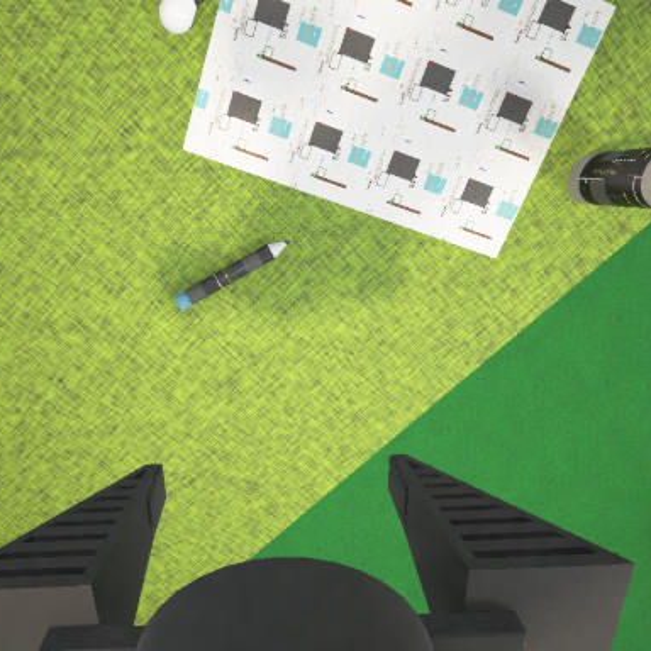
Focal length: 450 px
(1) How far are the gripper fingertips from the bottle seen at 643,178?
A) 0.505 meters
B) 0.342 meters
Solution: B
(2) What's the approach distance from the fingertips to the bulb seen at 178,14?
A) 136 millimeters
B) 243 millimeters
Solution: B
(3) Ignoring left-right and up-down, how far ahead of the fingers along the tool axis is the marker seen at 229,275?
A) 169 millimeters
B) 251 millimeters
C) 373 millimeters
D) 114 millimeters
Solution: B
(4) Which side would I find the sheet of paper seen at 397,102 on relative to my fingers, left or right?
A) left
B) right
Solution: B
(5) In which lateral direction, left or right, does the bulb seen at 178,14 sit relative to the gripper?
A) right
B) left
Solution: B
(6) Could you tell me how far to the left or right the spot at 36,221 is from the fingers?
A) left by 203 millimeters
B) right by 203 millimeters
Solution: A
